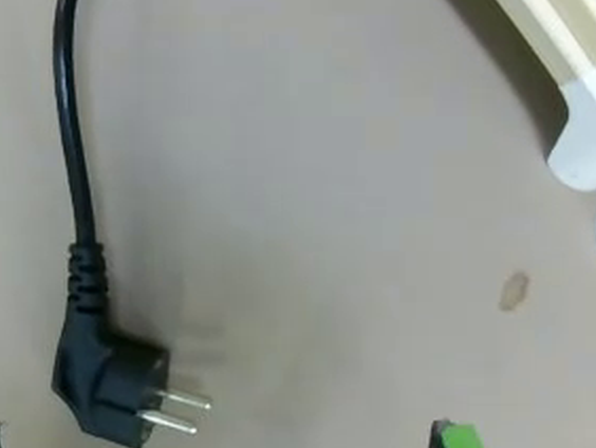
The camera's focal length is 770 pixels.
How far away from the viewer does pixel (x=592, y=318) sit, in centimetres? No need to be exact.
~29 cm

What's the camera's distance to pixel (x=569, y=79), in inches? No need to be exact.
~10 in

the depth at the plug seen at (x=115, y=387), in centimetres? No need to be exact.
~23 cm

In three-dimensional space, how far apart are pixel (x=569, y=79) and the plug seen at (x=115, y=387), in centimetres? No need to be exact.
~18 cm

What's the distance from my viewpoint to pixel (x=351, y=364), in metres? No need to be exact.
~0.28 m

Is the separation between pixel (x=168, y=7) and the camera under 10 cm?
no

